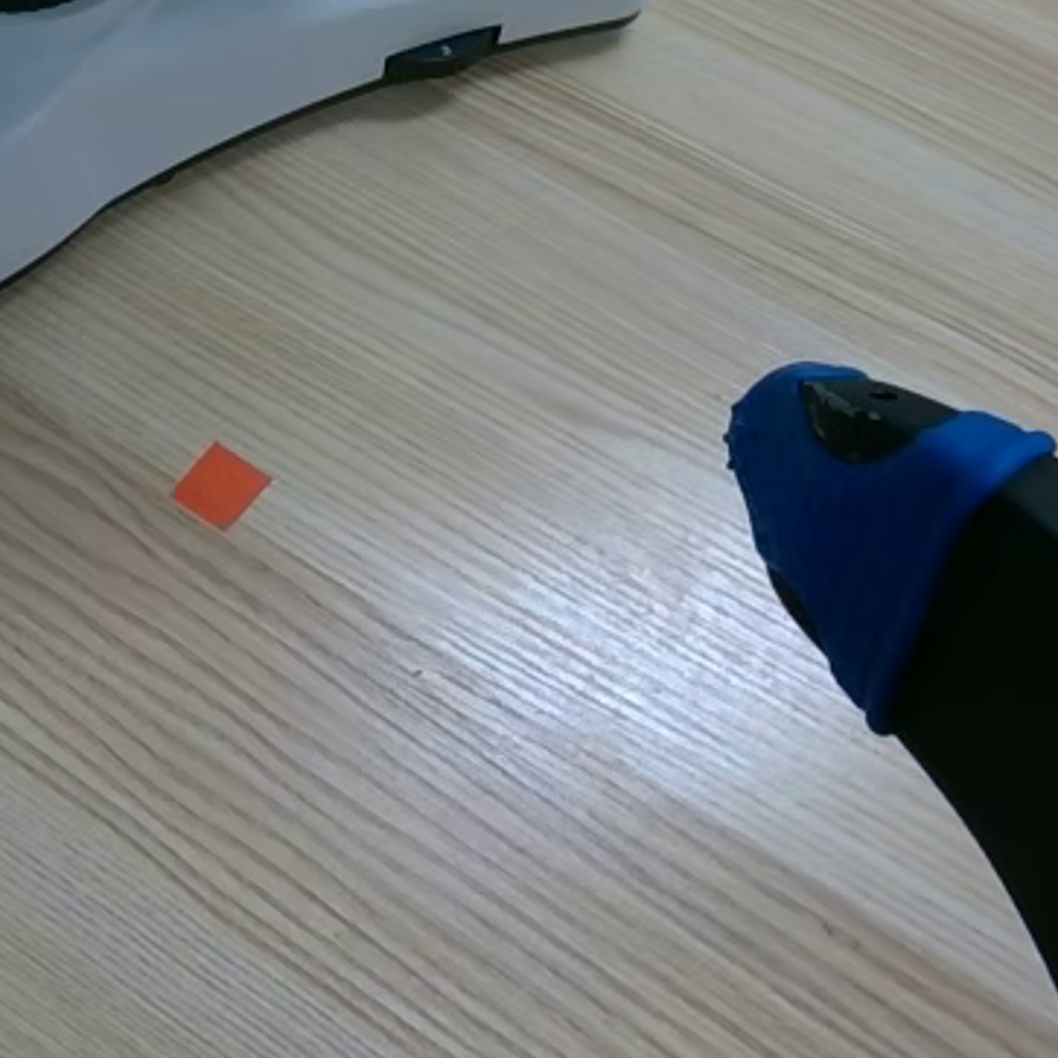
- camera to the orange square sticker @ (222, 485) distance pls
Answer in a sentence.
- Along the camera's viewing axis, the orange square sticker @ (222, 485) is 0.303 meters out.
